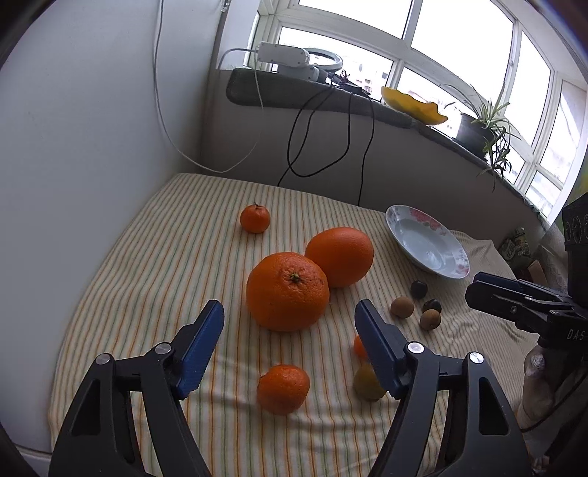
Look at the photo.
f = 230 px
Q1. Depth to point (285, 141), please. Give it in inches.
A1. Roughly 18.2 inches.

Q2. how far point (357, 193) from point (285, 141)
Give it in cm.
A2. roughly 22.7 centimeters

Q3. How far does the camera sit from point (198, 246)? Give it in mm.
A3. 246 millimeters, roughly.

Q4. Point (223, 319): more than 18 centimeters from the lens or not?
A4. No

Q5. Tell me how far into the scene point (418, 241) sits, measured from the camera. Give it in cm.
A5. The depth is 35.8 centimeters.

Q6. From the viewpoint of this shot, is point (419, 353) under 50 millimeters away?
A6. No

